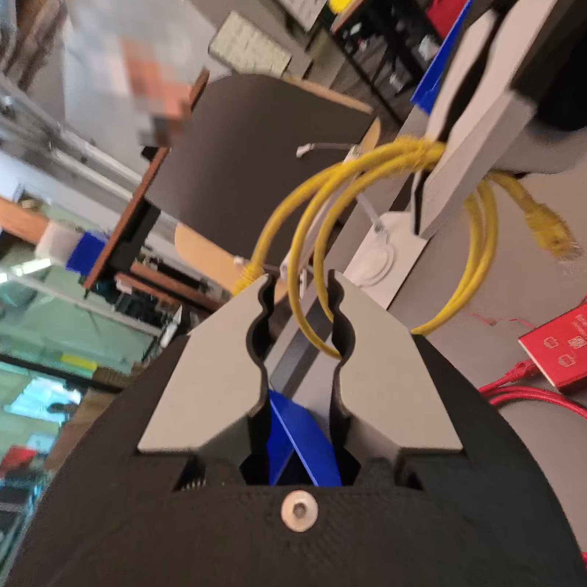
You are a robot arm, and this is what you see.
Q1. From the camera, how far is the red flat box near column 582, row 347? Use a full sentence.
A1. The camera sees the red flat box near column 582, row 347 at a depth of 237 mm.

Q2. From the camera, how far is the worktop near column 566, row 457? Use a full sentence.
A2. The camera sees the worktop near column 566, row 457 at a depth of 230 mm.

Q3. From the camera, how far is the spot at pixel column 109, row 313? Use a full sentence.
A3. The camera sees the spot at pixel column 109, row 313 at a depth of 3755 mm.

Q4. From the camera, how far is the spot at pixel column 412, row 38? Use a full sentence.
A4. The camera sees the spot at pixel column 412, row 38 at a depth of 2326 mm.

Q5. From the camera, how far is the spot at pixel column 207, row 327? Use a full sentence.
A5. The camera sees the spot at pixel column 207, row 327 at a depth of 98 mm.

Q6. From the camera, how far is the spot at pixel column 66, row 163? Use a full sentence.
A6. The camera sees the spot at pixel column 66, row 163 at a depth of 3620 mm.

